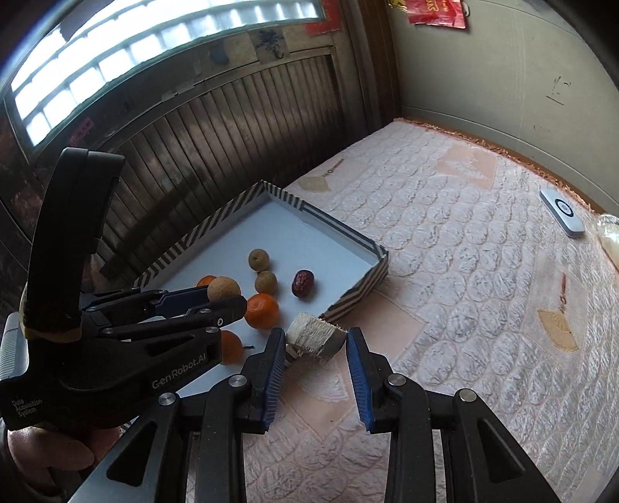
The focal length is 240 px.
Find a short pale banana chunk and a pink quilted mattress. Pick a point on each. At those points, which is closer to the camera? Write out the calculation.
Short pale banana chunk: at (314, 337), depth ≈ 11.3 cm
Pink quilted mattress: at (464, 294), depth ≈ 19.8 cm
Comparison: 11.3 < 19.8
Answer: short pale banana chunk
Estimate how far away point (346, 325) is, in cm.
21.0
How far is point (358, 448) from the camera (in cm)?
14.6
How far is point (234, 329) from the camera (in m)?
0.233
